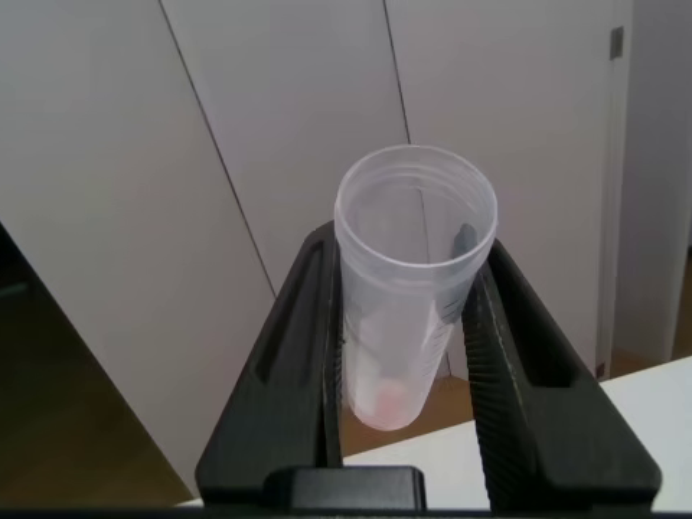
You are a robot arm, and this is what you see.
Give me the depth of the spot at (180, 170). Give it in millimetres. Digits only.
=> 936
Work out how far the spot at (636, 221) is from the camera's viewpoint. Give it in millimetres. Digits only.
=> 1068
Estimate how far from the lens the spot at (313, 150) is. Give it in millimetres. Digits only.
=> 991
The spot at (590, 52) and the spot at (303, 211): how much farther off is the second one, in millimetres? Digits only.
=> 337
